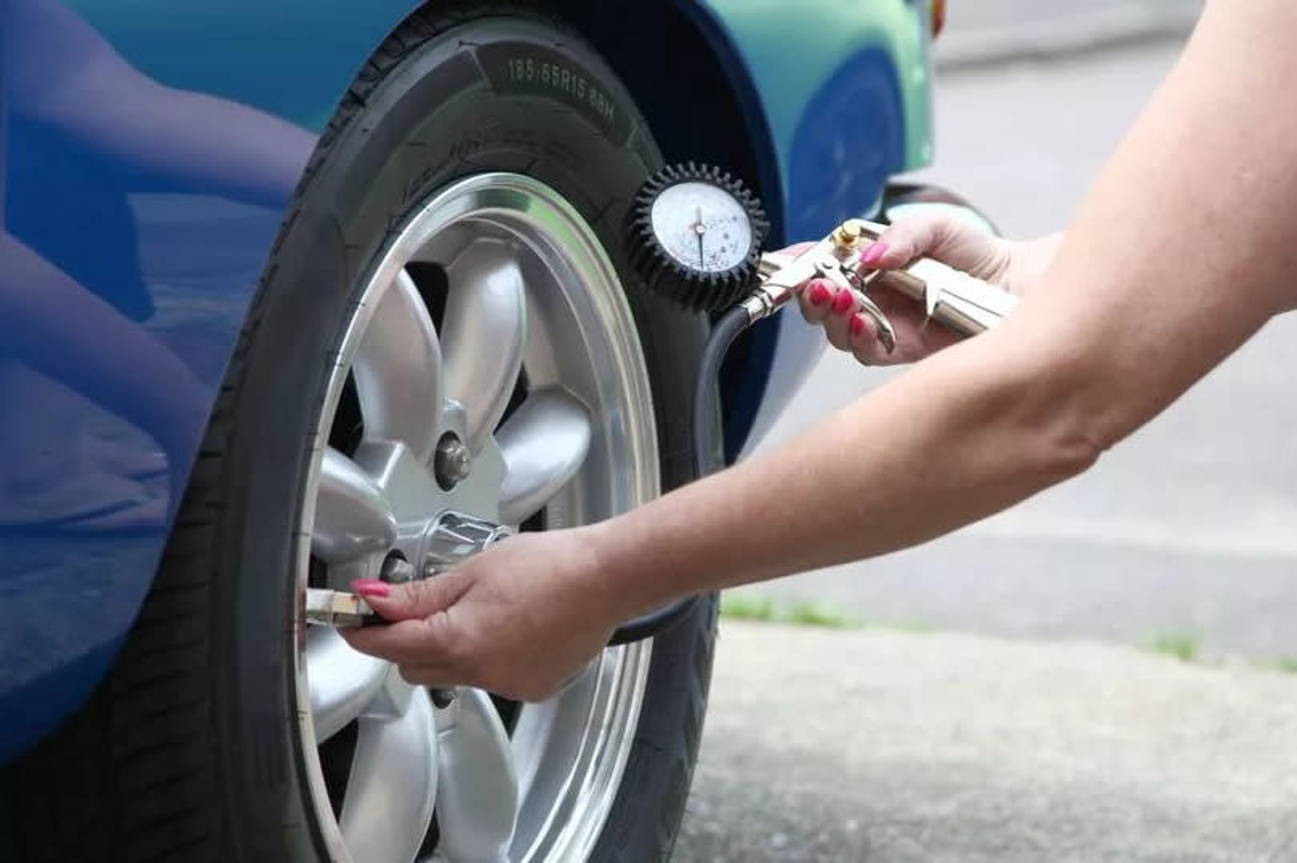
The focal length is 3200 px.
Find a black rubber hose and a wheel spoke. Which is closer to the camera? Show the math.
Black rubber hose: at (702, 460), depth ~ 161.3 cm
Wheel spoke: at (484, 333), depth ~ 189.2 cm
Comparison: 161.3 < 189.2
Closer to the camera: black rubber hose
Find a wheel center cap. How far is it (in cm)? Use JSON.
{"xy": [458, 540], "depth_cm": 180.7}
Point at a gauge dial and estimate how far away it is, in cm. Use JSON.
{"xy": [695, 236], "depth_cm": 167.9}
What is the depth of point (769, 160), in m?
2.084
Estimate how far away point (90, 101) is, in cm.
145.1
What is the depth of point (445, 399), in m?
1.855
